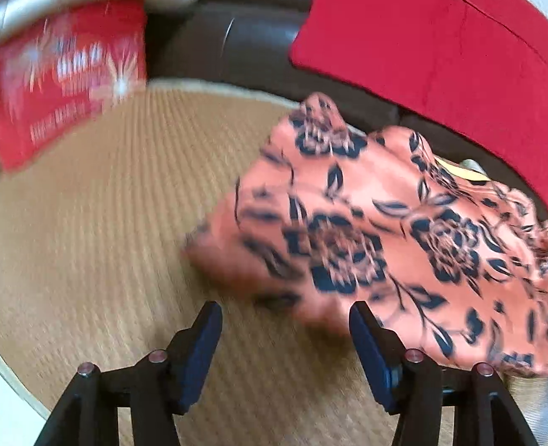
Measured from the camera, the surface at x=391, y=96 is 362 mm away.
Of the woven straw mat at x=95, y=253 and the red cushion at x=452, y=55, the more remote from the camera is the red cushion.
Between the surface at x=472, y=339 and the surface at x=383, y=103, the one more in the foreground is the surface at x=472, y=339.
